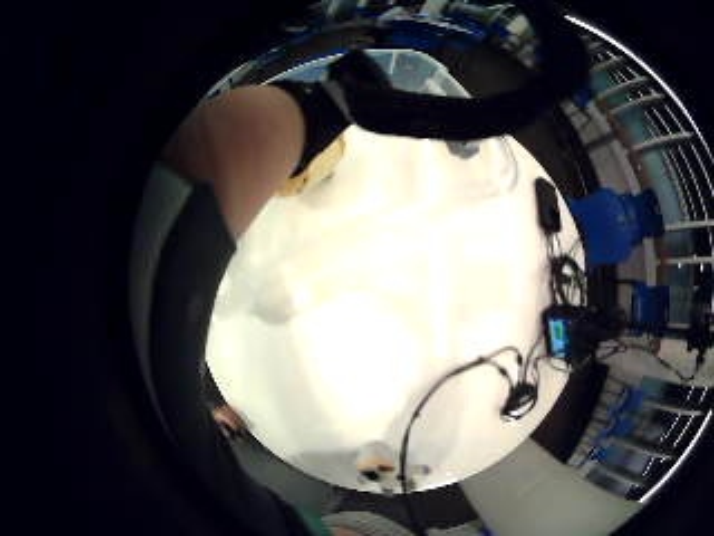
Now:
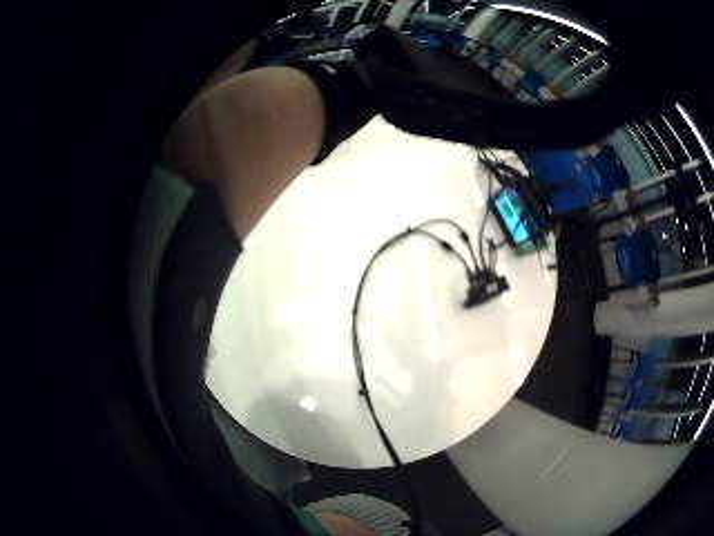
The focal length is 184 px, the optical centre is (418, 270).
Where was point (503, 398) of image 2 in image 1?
[506, 452]
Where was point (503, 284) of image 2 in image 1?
[532, 395]
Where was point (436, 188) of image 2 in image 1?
[505, 314]
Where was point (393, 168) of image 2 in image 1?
[468, 294]
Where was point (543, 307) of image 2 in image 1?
[556, 393]
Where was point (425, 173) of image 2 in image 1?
[498, 295]
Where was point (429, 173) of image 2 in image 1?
[503, 293]
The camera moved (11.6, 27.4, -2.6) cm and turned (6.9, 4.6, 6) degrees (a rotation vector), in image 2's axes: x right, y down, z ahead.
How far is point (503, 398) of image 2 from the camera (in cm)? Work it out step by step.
Match in image 1: (506, 452)
Lens distortion: too large to triangulate
Depth by eye: about 28.9 cm
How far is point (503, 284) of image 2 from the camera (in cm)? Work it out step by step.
Match in image 1: (532, 395)
Lens distortion: too large to triangulate
Depth by eye: about 30.7 cm
